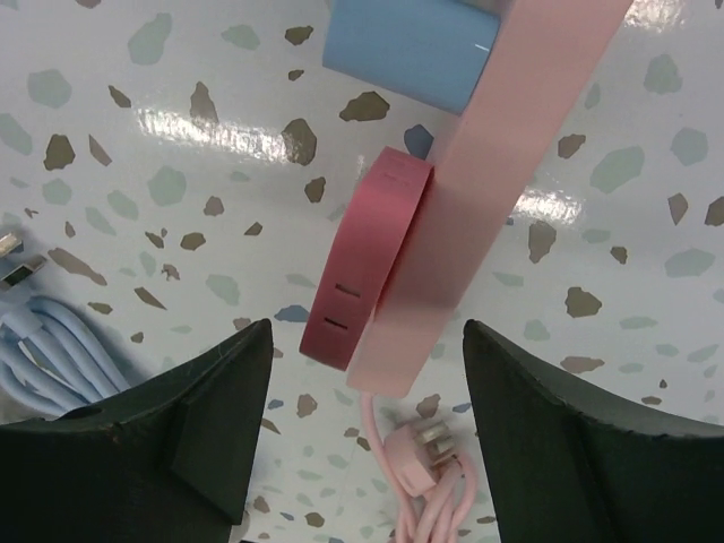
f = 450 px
1. how far away is the pink socket strip from the gripper's fingertips in x, y and z? use cm and camera axes x right, y down, z forward, measuring from the fingertips.
[4.0, -5.1, -1.5]
